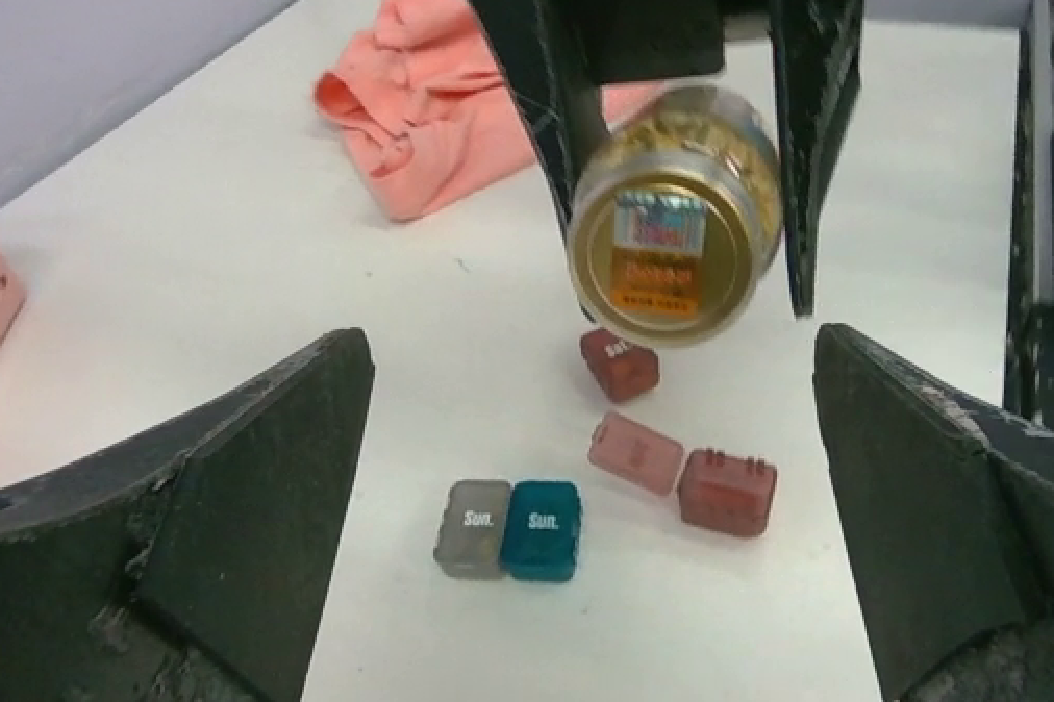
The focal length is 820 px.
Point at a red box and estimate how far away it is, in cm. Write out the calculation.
Pixel: (725, 494)
Edges: (680, 482), (772, 503)
Apparent size = √((772 - 680)² + (503 - 482)²) = 94 px
Physical size ≈ 3.8 cm
Depth = focal length · physical size / apparent size = 820 · 3.8 / 94 = 33.1 cm
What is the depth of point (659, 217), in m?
0.160
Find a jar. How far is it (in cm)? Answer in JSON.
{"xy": [675, 228], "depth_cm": 16.1}
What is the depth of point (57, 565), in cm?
6.3
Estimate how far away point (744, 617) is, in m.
0.319
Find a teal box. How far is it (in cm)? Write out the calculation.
Pixel: (540, 542)
Edges: (536, 579), (546, 482)
Apparent size = √((546 - 536)² + (579 - 482)²) = 98 px
Physical size ≈ 3.9 cm
Depth = focal length · physical size / apparent size = 820 · 3.9 / 98 = 32.6 cm
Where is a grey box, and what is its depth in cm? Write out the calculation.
Pixel: (467, 553)
Edges: (466, 578), (477, 479)
Apparent size = √((477 - 466)² + (578 - 479)²) = 100 px
Physical size ≈ 4.1 cm
Depth = focal length · physical size / apparent size = 820 · 4.1 / 100 = 33.6 cm
